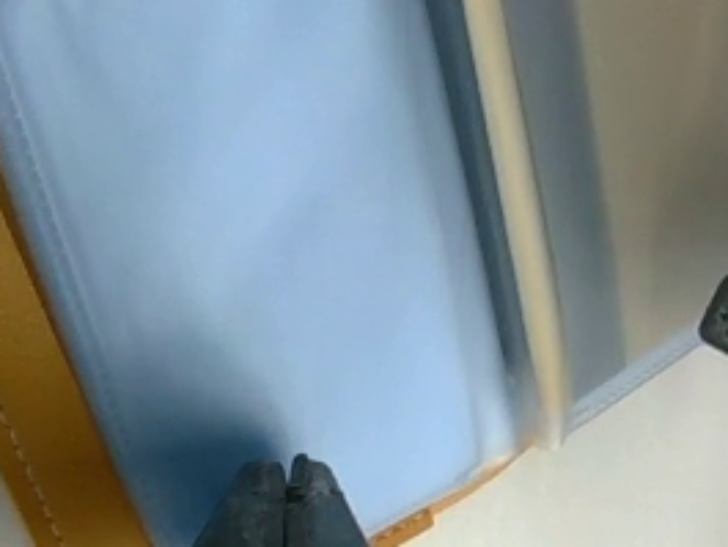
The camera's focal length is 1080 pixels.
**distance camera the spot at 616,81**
16.8 centimeters

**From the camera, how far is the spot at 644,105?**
17.2 centimeters

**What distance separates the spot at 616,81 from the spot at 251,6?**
6.3 centimeters

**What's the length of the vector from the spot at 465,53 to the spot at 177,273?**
5.1 centimeters

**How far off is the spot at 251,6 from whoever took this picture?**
13.2 centimeters

